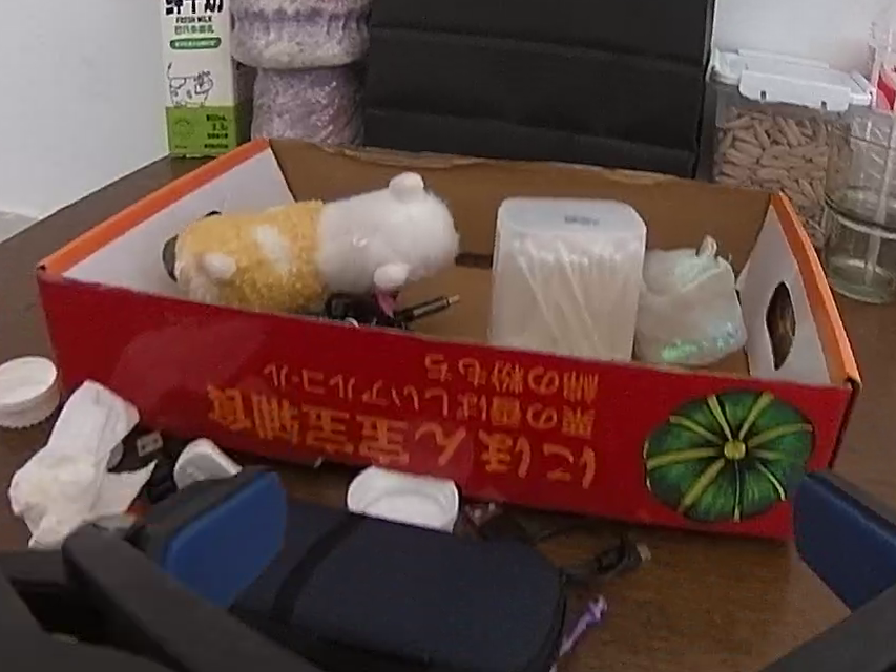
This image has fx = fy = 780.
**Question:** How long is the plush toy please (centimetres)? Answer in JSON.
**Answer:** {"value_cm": 13.1}

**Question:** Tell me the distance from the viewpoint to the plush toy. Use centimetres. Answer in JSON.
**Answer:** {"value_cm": 34.8}

